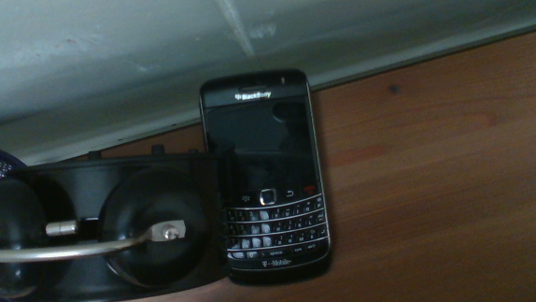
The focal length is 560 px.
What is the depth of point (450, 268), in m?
0.292
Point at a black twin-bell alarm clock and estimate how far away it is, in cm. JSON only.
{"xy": [98, 228], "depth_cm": 19.5}
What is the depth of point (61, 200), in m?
0.212
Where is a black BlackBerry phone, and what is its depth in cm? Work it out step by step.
Position in the image: (265, 172)
Edges: (251, 75), (280, 271)
Size in the image = sqrt((280 - 251)**2 + (271 - 75)**2) = 198 px
Physical size ~ 10.0 cm
Distance = focal length * physical size / size in the image = 560 * 10.0 / 198 = 28.3 cm
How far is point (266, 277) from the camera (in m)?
0.288
